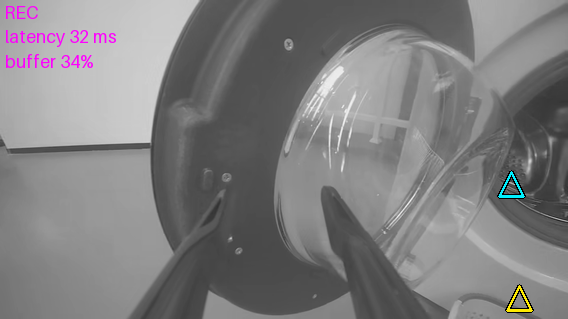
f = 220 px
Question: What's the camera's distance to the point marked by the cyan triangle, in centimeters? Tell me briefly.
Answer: Estimated at 39 centimetres.

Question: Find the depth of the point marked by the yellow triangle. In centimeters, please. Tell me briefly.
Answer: It's 42 centimetres away.

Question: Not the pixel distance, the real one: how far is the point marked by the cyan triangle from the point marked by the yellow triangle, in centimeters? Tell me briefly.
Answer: Around 25 centimetres.

